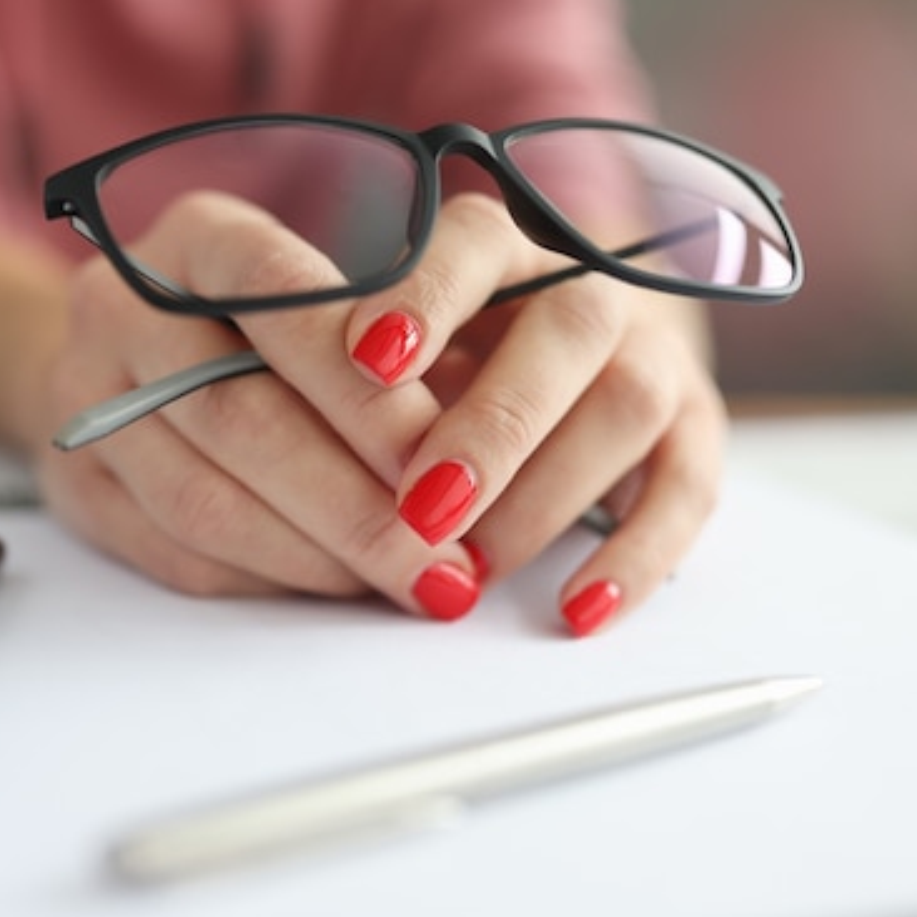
[request] How far should the jaws open to grab the white pen @ (442, 782)?
[reply] 1.0 centimeters.
[request] Nearer to camera: the white pen @ (442, 782), or the eyeglass temple arm @ (254, 362)?
(A) the eyeglass temple arm
(B) the white pen
[reply] (B) the white pen
[request] How long is the black eyeglass frame, as best you can tell?
(A) 13.5 centimeters
(B) 3.7 centimeters
(C) 7.1 centimeters
(D) 1.9 centimeters
[reply] (A) 13.5 centimeters
[request] longest dimension the eyeglasses
(A) 6.9 centimeters
(B) 3.4 centimeters
(C) 14.0 centimeters
[reply] (C) 14.0 centimeters
[request] how far is it the eyeglasses @ (399, 206) to the eyeglass temple arm @ (254, 362)
(A) 1.3 centimeters
(B) 2.3 centimeters
(C) 0.8 centimeters
(D) 4.1 centimeters
[reply] (D) 4.1 centimeters
